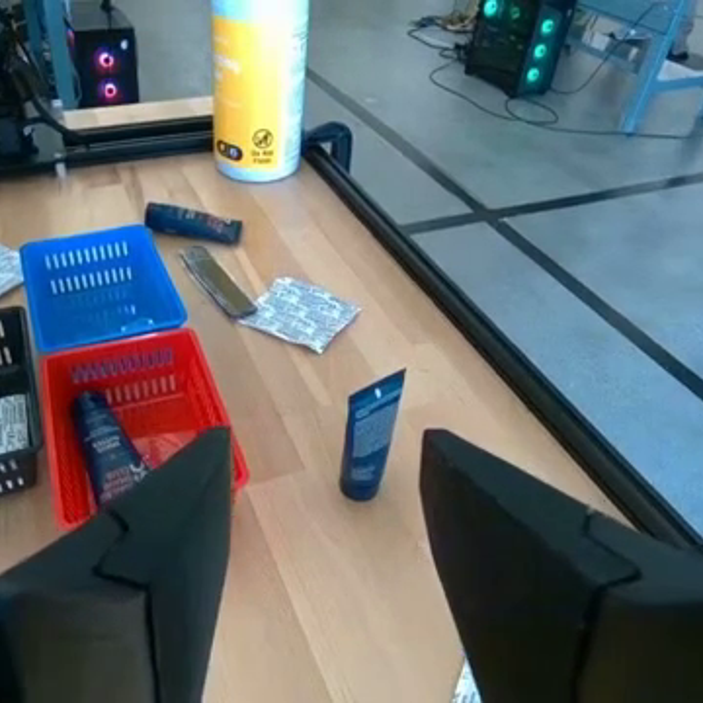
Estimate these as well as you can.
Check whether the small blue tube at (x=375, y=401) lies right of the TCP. Yes.
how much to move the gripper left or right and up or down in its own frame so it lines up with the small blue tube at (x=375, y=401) 5.0 centimetres to the right, then 10.9 centimetres down.
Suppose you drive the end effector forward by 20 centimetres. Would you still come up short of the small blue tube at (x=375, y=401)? Yes.
